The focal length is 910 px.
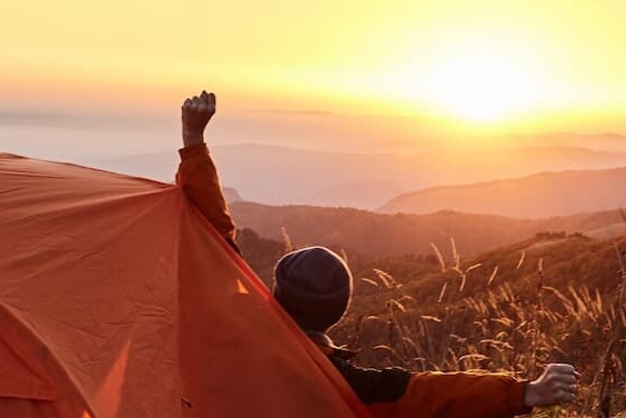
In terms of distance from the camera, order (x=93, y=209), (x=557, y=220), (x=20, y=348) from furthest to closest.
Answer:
(x=557, y=220), (x=93, y=209), (x=20, y=348)

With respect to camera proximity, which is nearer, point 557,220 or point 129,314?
point 129,314

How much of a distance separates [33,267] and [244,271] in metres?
1.02

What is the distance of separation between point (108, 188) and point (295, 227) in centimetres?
5468

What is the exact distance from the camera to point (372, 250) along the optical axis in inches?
2067

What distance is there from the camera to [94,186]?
4041 millimetres

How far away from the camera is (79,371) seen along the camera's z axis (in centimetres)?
324

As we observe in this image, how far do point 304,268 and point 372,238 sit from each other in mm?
52061

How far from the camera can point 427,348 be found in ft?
26.3

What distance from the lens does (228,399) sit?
12.1ft

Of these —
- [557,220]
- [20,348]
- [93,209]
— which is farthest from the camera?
[557,220]

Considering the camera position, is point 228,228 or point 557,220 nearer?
point 228,228

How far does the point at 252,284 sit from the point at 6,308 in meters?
1.18

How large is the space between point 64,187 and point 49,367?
3.40 ft

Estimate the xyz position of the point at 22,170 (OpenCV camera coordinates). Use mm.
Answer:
(-1328, -182, 4055)

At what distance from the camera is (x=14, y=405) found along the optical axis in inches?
124

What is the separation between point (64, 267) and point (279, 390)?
41.7 inches

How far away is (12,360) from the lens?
3.21m

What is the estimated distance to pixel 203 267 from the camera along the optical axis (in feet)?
12.9

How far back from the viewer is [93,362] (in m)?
3.33

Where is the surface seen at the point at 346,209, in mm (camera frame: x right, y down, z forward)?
(2313, 117, 66934)

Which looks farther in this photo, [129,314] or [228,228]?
[228,228]

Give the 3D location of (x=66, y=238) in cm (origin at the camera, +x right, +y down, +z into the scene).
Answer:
(-102, 12, 366)
